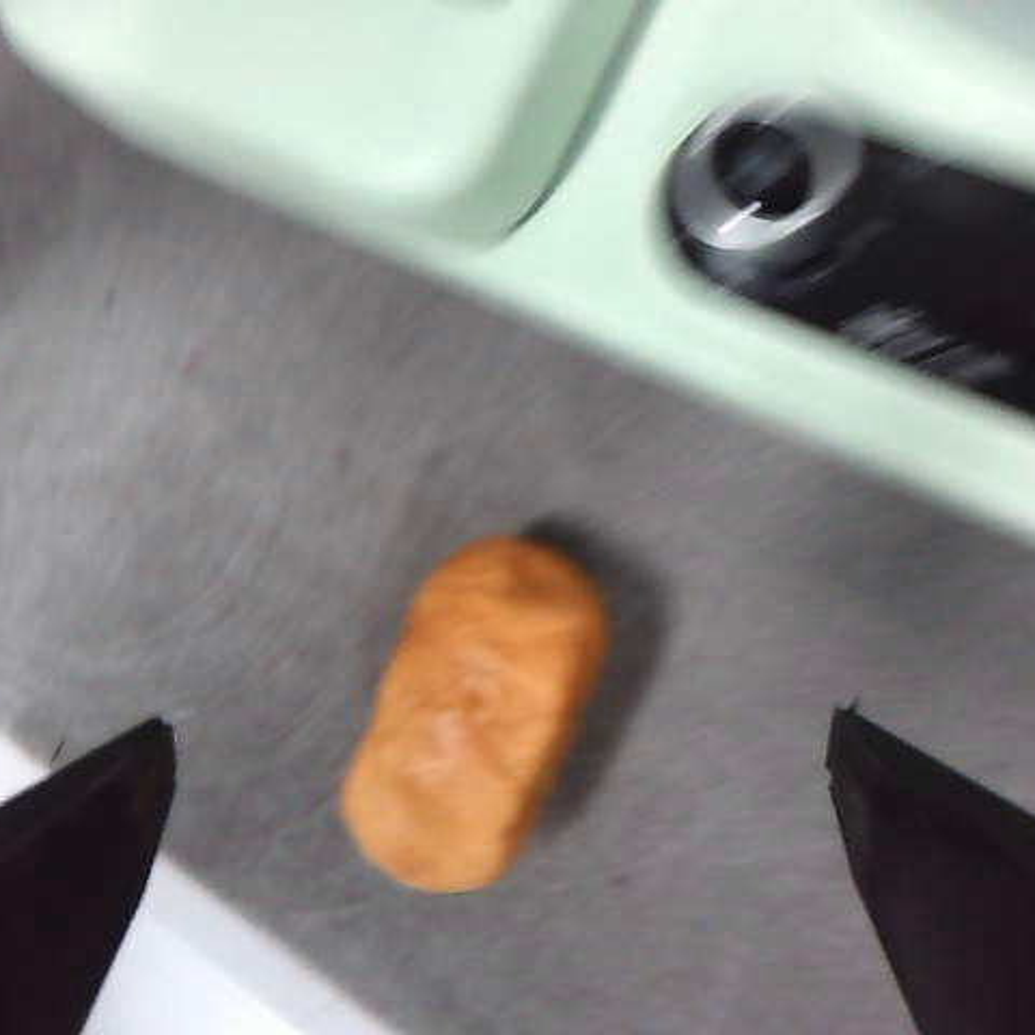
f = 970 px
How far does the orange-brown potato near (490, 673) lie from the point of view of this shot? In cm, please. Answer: About 24.2 centimetres
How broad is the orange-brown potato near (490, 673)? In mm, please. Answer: About 50 millimetres
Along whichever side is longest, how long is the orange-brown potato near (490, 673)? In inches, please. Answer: About 3.6 inches
